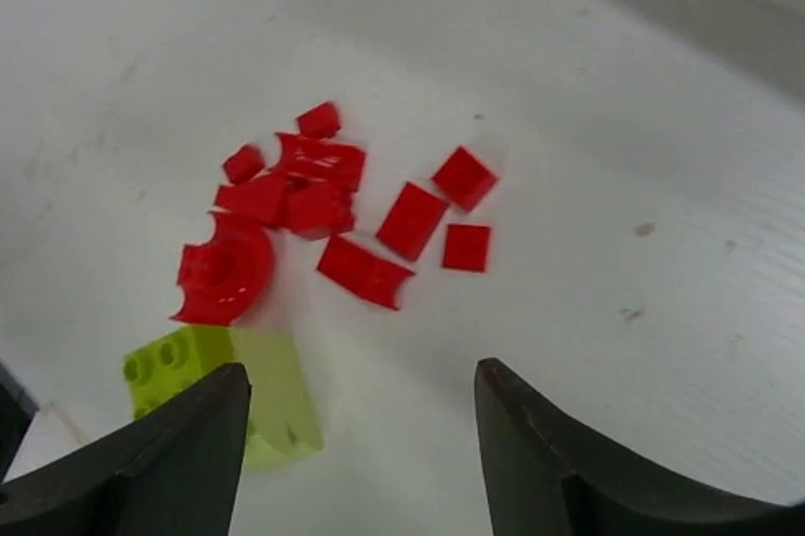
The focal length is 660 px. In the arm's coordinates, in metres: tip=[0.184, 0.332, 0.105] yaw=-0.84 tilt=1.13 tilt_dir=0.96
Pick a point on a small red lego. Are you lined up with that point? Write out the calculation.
Small red lego: at (359, 270)
Spot straight below the gripper: (477, 389)
Offset right in the picture ≈ -0.036 m
Offset up in the picture ≈ 0.043 m
Picture right, in the arm's axes = (cos(yaw), sin(yaw)) = (cos(-0.84), sin(-0.84)) = (0.667, -0.745)
Picture up, in the arm's axes = (-sin(yaw), cos(yaw)) = (0.745, 0.667)
Move = offset right · picture right + offset up · picture up = -0.036 · (0.667, -0.745) + 0.043 · (0.745, 0.667) = (0.008, 0.056) m
Goal = tip + move = (0.184, 0.332) + (0.008, 0.056) = (0.192, 0.388) m
Distance to move = √(0.008² + 0.056²) = 0.057 m
Lined up (within 0.02 m)? 0.057 ≥ 0.02, so no
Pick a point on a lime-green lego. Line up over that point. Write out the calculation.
Lime-green lego: at (169, 364)
Spot straight below the gripper: (477, 389)
Offset right in the picture ≈ -0.081 m
Offset up in the picture ≈ 0.008 m
Picture right, in the arm's axes = (cos(yaw), sin(yaw)) = (cos(-0.84), sin(-0.84)) = (0.667, -0.745)
Picture up, in the arm's axes = (-sin(yaw), cos(yaw)) = (0.745, 0.667)
Move = offset right · picture right + offset up · picture up = -0.081 · (0.667, -0.745) + 0.008 · (0.745, 0.667) = (-0.048, 0.066) m
Goal = tip + move = (0.184, 0.332) + (-0.048, 0.066) = (0.136, 0.398) m
Distance to move = √((-0.048)² + 0.066²) = 0.082 m
Lined up before moving (within 0.02 m)? 0.082 ≥ 0.02, so no
